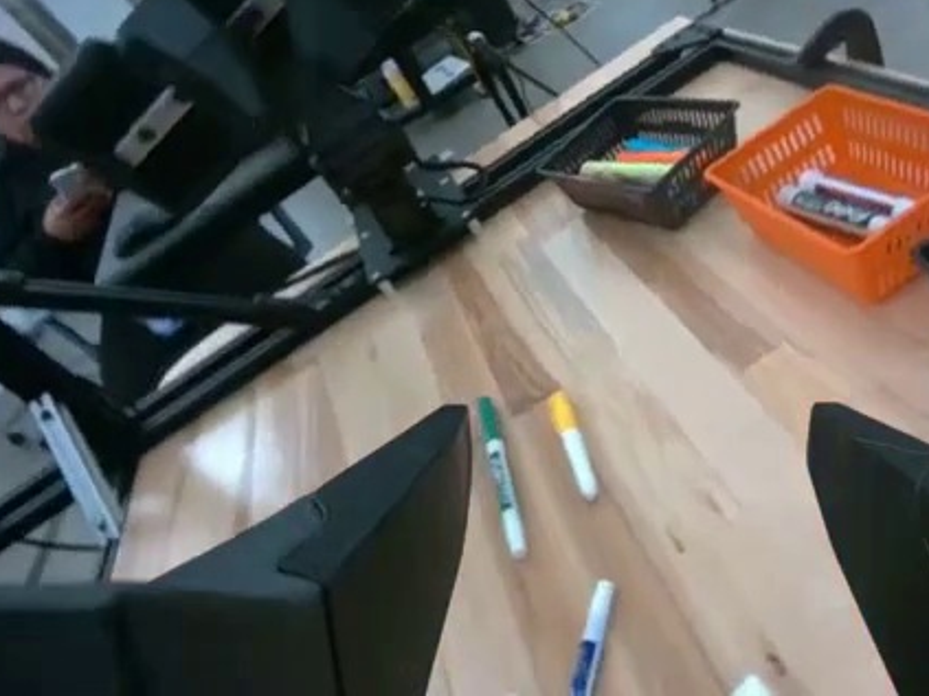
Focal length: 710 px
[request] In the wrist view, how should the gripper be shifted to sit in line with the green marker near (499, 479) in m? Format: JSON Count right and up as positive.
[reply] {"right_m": -0.055, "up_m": -0.200}
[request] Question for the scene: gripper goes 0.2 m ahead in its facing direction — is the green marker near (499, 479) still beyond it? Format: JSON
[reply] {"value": true}
